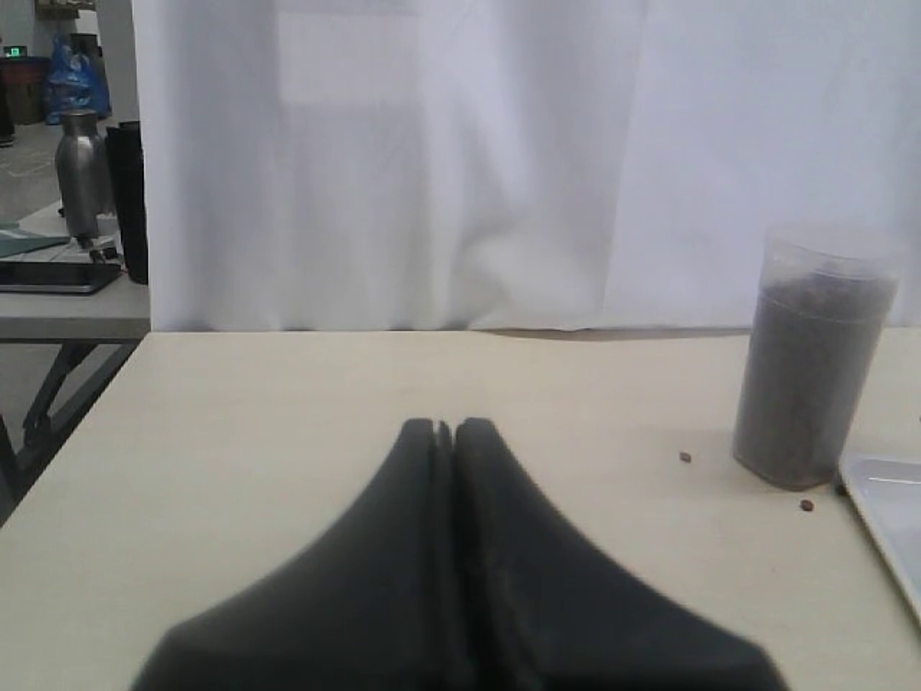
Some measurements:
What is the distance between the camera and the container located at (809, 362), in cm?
46.8 centimeters
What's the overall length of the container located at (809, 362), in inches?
7.3 inches
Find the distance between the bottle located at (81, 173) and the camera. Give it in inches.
40.8 inches
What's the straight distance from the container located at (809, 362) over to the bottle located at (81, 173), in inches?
38.9 inches
